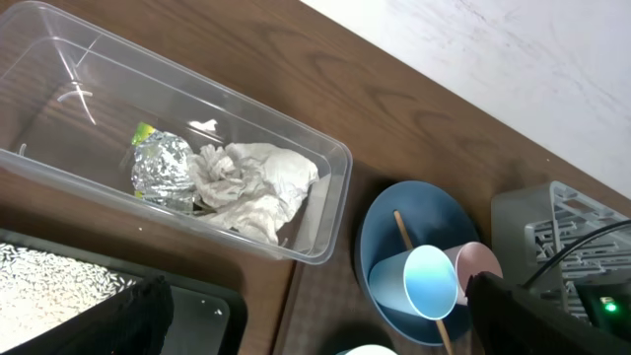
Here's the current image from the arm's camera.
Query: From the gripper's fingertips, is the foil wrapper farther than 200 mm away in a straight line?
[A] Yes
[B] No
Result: [A] Yes
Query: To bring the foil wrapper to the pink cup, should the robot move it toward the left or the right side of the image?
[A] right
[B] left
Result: [A] right
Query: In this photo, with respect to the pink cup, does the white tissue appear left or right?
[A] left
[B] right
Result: [A] left
